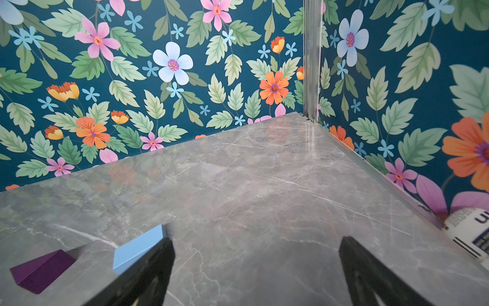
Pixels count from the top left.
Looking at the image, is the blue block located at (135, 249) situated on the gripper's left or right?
Left.
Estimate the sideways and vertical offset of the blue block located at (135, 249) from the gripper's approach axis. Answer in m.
0.16 meters left, then 0.12 meters down.
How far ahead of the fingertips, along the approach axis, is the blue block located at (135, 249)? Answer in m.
0.09 meters.
